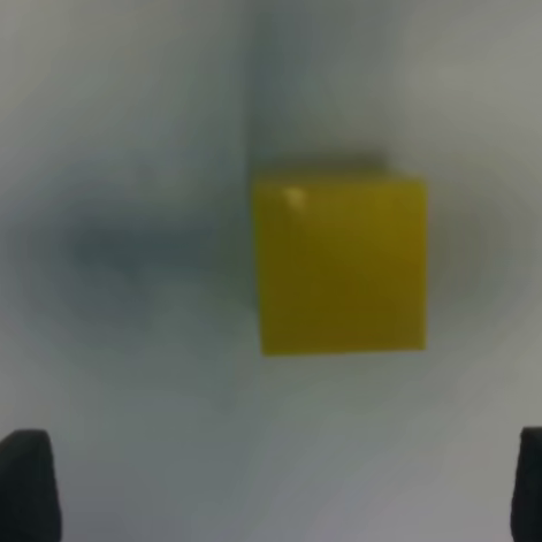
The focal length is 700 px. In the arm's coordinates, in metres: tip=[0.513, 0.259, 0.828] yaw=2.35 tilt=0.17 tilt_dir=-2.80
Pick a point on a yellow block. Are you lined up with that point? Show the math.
Yellow block: at (342, 236)
Spot straight below the gripper: (275, 348)
Gap right in the picture ≈ 0.017 m
Gap up in the picture ≈ 0.028 m
Picture right, in the arm's axes = (cos(yaw), sin(yaw)) = (cos(2.35), sin(2.35)) = (-0.703, 0.711)
Picture up, in the arm's axes = (-sin(yaw), cos(yaw)) = (-0.711, -0.703)
Move = gap right × picture right + gap up × picture up = 0.017 × (-0.703, 0.711) + 0.028 × (-0.711, -0.703) = (-0.032, -0.008) m
Goal = tip + move = (0.513, 0.259) + (-0.032, -0.008) = (0.481, 0.251) m
Length of the move = √((-0.032)² + (-0.008)²) = 0.033 m
Lined up (within 0.02 m)? 0.033 ≥ 0.02, so no
